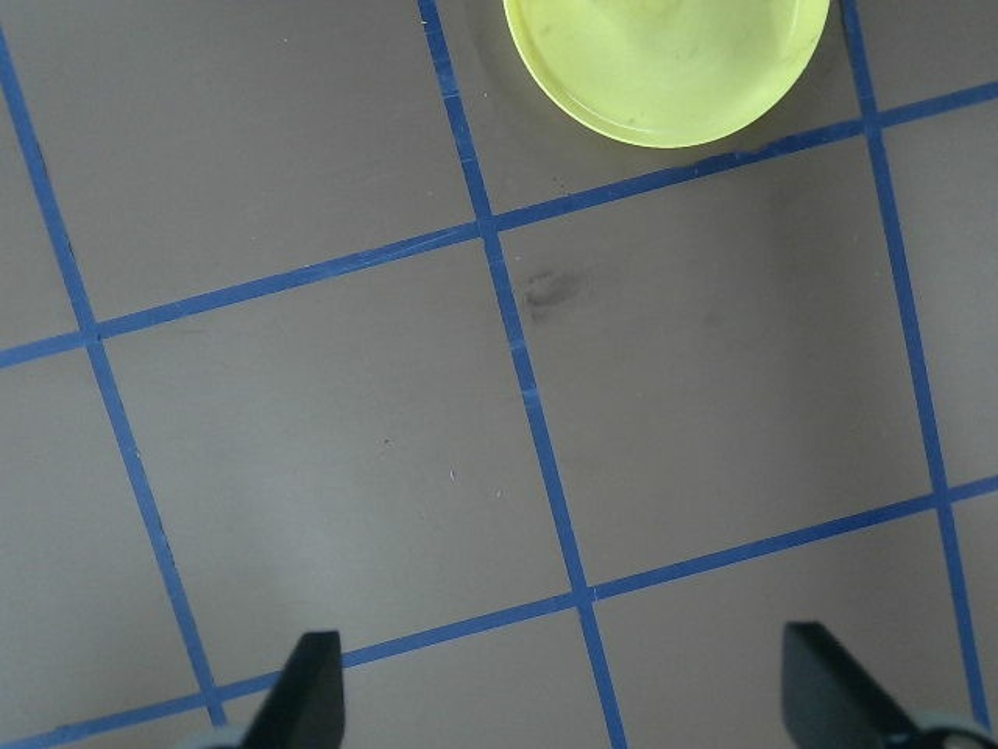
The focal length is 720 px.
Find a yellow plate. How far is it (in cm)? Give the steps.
Position in the image: (663, 74)
Opposite edges: (532, 74), (800, 74)
Span in pixels = 800 − 532 = 268 px
Real span ≈ 15.2 cm
Depth = focal length × real span ÷ span in pixels = 720 × 15.2 ÷ 268 = 40.8 cm
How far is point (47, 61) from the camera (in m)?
0.407
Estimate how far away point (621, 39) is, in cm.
41.5
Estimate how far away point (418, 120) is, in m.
0.420
